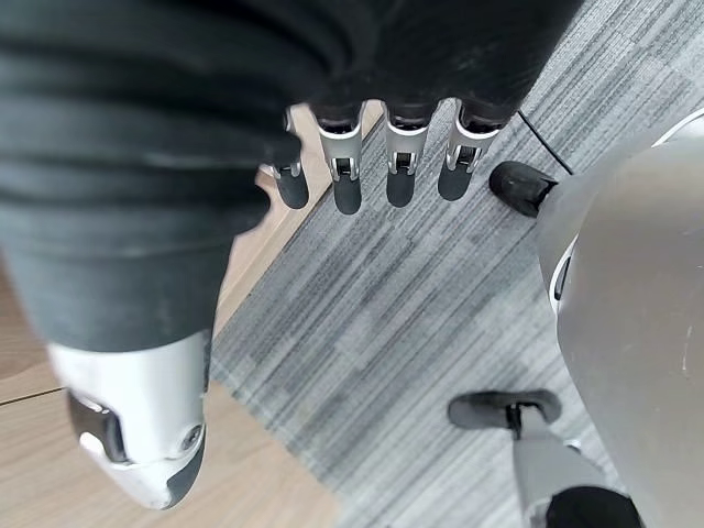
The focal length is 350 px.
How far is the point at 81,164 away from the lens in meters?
0.045

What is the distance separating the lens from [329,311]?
0.691 meters

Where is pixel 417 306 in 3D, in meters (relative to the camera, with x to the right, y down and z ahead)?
(0.155, 0.048, 0.649)

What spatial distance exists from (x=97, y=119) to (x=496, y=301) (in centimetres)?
65.8

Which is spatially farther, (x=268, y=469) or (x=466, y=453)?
(x=268, y=469)

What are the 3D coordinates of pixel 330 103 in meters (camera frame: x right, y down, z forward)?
(-0.001, -0.047, 0.091)

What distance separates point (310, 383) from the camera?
2.304 feet

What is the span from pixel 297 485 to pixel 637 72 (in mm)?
975

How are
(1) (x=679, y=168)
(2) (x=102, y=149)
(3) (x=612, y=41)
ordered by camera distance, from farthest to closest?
1. (3) (x=612, y=41)
2. (1) (x=679, y=168)
3. (2) (x=102, y=149)

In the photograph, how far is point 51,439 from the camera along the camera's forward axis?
1.383 ft

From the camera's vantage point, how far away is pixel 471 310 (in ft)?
2.056

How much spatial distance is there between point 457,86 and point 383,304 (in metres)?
0.595

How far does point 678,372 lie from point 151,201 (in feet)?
0.645

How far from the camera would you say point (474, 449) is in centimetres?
63.3

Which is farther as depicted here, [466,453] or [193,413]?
[466,453]

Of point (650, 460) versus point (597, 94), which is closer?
point (650, 460)

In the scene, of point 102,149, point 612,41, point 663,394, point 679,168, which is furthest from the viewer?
point 612,41

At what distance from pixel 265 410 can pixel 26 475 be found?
1.321 feet

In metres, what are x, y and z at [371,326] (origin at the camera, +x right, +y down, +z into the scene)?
(0.071, 0.088, 0.671)

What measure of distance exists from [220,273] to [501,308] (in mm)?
635

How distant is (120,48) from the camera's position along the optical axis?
0.041 m

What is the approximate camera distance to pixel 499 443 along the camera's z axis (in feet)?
2.043

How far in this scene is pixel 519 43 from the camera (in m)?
0.068
